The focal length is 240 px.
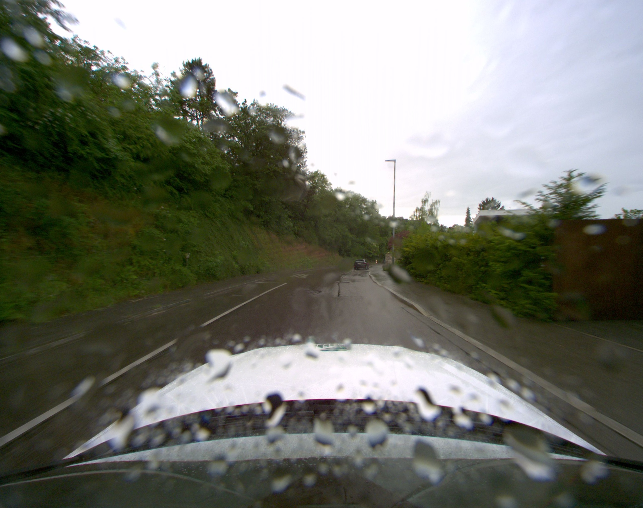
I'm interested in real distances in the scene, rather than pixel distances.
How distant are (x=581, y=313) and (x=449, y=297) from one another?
122 inches

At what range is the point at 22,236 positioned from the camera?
588cm

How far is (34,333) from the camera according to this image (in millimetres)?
4409

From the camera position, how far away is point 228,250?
15400mm

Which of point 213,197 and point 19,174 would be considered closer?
point 19,174

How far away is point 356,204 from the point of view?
6195 cm

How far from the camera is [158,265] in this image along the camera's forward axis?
30.7 feet

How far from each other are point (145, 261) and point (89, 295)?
2213 mm

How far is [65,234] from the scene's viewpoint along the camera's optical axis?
6.45 metres

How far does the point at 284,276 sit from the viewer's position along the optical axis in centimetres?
1826

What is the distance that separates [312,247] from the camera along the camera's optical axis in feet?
121

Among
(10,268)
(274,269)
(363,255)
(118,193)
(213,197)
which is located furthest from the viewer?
(363,255)

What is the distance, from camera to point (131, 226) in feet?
28.1

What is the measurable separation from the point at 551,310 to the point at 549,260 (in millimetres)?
1026

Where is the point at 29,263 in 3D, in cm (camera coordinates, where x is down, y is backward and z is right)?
(23, -532, -655)

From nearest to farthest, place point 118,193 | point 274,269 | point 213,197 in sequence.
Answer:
1. point 118,193
2. point 213,197
3. point 274,269

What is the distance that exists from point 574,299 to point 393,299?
4277 mm

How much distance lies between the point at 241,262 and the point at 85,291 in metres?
9.78

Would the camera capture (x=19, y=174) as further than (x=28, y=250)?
Yes

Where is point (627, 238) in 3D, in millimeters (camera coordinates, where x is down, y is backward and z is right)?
(-256, -4554, 5710)

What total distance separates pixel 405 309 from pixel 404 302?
63 cm

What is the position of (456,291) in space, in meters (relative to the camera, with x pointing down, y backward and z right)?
(1.36, -8.51, 4.62)

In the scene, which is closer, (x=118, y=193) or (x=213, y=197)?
(x=118, y=193)
